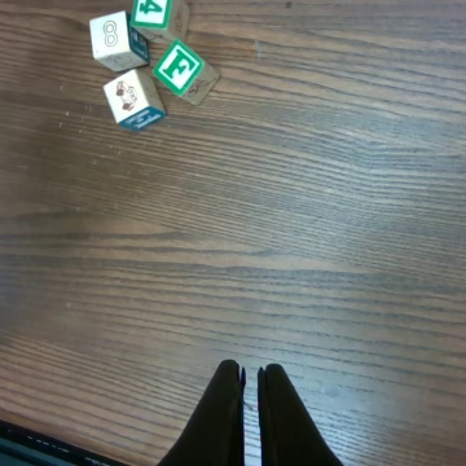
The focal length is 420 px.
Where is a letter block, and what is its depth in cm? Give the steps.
Location: (176, 67)
Endpoints: (163, 55), (207, 92)
Size in the image = √((207 - 163)² + (92 - 55)²) = 57 px
Real size ≈ 4.0 cm
Depth = focal length · real size / size in the image = 420 · 4.0 / 57 = 29.5 cm
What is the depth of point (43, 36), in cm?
35.5
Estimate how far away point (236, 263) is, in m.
0.323
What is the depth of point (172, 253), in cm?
33.5
